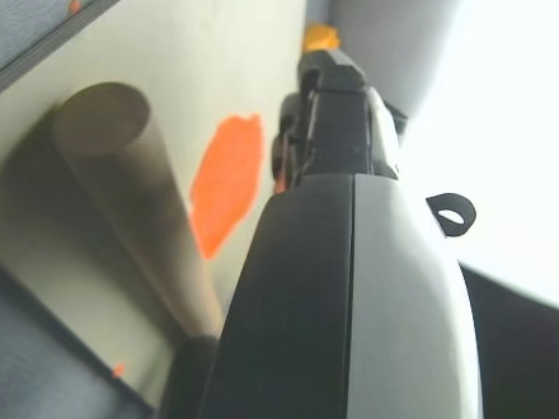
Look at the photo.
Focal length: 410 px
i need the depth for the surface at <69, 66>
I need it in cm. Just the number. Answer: 11.0
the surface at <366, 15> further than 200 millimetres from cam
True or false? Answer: True.
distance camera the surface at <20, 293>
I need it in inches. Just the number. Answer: 5.3
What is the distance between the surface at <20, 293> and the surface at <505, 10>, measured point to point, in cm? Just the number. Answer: 35.6
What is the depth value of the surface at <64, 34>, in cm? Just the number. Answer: 10.8
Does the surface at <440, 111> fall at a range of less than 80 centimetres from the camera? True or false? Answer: True.
